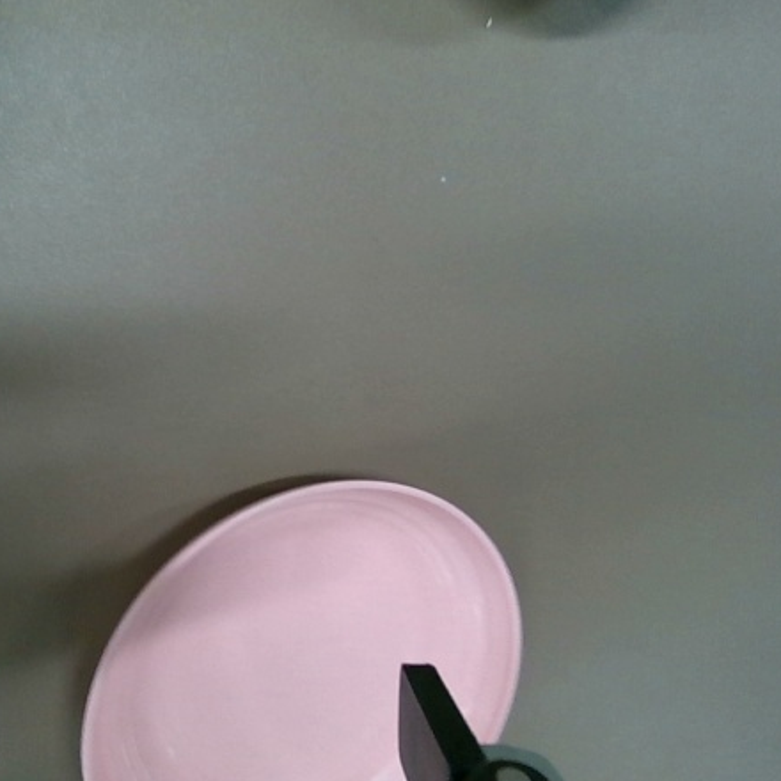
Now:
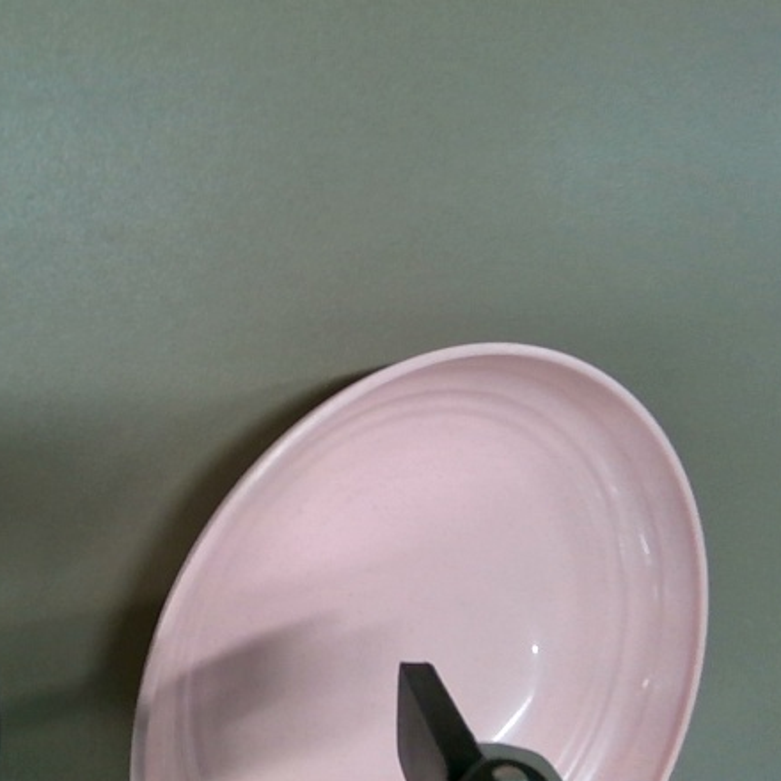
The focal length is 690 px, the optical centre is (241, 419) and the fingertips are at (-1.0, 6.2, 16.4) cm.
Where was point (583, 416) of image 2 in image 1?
[448, 532]
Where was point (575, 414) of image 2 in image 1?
[443, 530]
